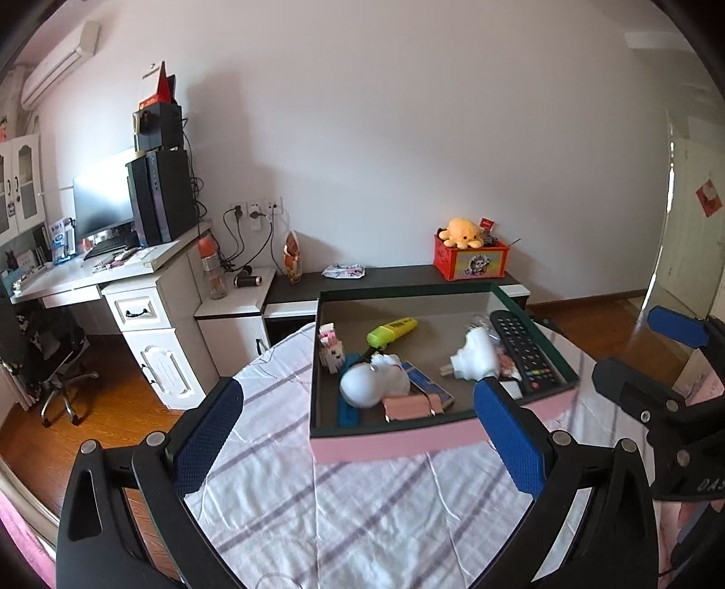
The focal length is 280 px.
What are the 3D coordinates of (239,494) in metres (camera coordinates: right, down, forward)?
(-0.104, 0.175, 0.188)

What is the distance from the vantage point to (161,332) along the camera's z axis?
0.835 meters

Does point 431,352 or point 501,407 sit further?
point 431,352

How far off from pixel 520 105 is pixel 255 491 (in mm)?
1745

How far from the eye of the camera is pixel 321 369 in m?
0.317

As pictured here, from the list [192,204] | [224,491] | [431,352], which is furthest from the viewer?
[192,204]

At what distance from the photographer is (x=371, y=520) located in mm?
174

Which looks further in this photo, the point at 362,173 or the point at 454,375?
the point at 362,173

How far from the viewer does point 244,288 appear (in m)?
1.139

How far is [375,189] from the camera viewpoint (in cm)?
120.5

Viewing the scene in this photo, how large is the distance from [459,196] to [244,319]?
1128 millimetres

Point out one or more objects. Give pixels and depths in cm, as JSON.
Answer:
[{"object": "bed", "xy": [363, 508], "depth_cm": 18.5}]

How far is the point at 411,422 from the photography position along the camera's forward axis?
20.9 centimetres

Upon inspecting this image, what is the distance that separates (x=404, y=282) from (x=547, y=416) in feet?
3.332

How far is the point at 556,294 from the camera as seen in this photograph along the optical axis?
1.603 m

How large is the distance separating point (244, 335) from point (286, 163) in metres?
0.759

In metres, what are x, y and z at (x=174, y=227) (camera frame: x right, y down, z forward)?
(-0.715, -0.279, 0.910)

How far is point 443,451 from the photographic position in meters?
0.232
